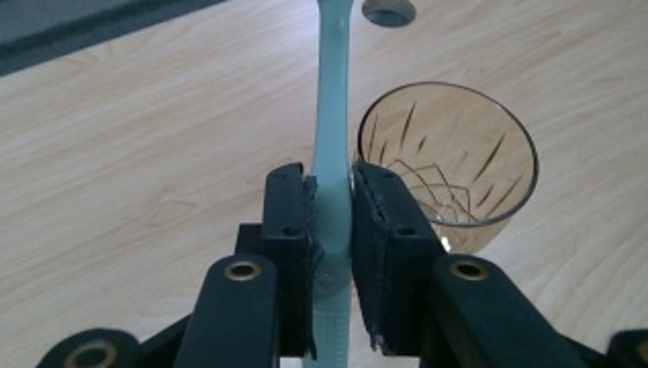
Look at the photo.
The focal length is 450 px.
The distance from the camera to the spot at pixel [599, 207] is 31 centimetres.
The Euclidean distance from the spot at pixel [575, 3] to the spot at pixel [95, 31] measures 130 centimetres.
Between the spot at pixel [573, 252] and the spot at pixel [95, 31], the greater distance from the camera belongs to the spot at pixel [95, 31].
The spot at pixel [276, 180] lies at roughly 10 centimetres from the camera.
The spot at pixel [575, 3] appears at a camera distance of 42 centimetres.
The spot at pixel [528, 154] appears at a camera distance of 20 centimetres.
